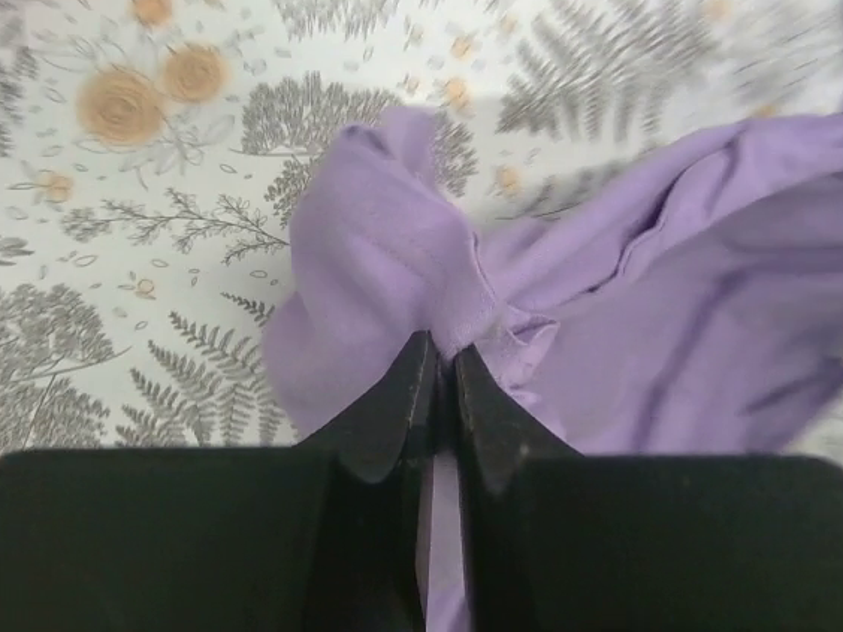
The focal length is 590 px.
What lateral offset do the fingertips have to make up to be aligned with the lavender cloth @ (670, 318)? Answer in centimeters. Right: 13.4 centimeters.
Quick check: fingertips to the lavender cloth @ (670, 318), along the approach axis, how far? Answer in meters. About 0.124 meters.
